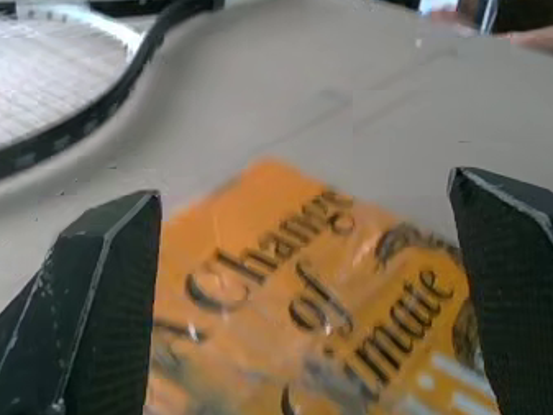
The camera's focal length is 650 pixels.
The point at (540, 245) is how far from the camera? about 7.8 centimeters
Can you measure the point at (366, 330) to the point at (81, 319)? about 24.1 centimeters
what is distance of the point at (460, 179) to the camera about 10.6 centimeters
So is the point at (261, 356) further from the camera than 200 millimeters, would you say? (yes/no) yes
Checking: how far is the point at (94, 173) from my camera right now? about 37.2 centimeters
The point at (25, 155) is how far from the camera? about 35.4 centimeters
